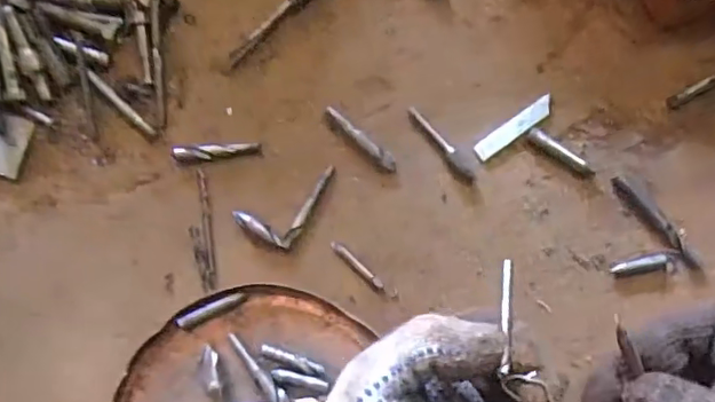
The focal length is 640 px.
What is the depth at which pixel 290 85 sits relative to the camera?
0.46 meters

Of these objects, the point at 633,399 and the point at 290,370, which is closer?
the point at 633,399

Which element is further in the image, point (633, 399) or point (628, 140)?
point (628, 140)

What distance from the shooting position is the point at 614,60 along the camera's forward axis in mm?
441

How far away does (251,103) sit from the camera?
1.501ft

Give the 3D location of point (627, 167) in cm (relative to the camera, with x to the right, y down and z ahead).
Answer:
(18.2, -2.2, 42.8)

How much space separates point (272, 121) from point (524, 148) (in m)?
0.17

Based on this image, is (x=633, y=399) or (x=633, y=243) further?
(x=633, y=243)

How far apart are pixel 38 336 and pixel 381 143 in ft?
0.88

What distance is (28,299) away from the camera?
0.45 m

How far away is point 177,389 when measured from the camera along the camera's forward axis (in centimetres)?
42.9

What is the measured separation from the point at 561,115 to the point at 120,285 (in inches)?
12.73

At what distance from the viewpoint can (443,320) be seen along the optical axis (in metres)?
0.28

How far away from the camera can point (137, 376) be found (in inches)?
16.86

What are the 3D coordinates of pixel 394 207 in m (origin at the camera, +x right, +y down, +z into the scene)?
(0.026, 0.005, 0.443)

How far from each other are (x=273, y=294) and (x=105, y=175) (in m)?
0.14

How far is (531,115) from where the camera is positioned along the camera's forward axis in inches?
17.07

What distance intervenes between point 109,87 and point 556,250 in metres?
0.32

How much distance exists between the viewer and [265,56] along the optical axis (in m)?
0.46

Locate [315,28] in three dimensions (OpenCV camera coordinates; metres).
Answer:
(-0.028, -0.116, 0.453)

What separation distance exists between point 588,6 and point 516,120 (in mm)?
92
